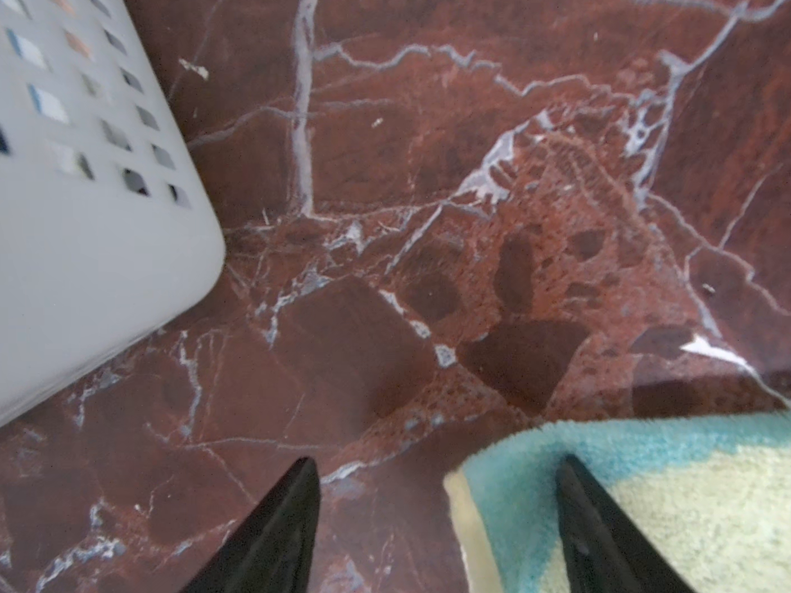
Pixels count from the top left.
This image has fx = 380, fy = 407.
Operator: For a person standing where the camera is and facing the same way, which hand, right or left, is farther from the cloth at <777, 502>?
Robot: left
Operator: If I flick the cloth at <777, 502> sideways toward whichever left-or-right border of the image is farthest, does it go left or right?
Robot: left
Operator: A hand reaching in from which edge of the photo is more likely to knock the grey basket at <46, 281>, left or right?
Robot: left
